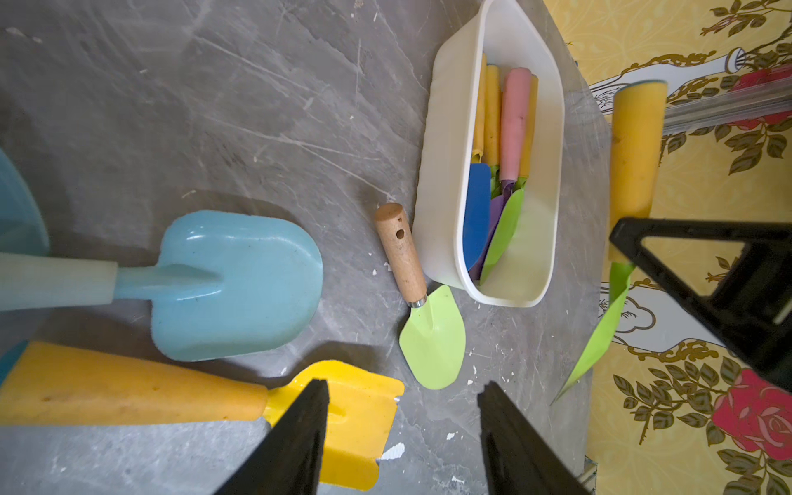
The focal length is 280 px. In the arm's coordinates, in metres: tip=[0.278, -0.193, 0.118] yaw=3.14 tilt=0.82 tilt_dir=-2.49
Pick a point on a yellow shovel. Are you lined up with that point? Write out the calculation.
Yellow shovel: at (191, 396)
Where the gripper would land if lowered straight down: (289, 324)
Gap right in the image: about -0.052 m
Gap up in the image: about -0.018 m
Image right, in the arm's axes = (cos(yaw), sin(yaw)) = (cos(3.14), sin(3.14)) = (-1.000, 0.002)
Image up, in the arm's axes = (-sin(yaw), cos(yaw)) = (-0.002, -1.000)
Move = gap right * image right + gap up * image up = -0.052 * (-1.000, 0.002) + (-0.018) * (-0.002, -1.000) = (0.052, 0.018) m
New position = tip + move = (0.278, -0.193) + (0.052, 0.018) = (0.330, -0.175) m
Distance to move = sqrt(0.052^2 + 0.018^2) = 0.055 m
Lined up (within 0.02 m)? 0.055 >= 0.02, so no
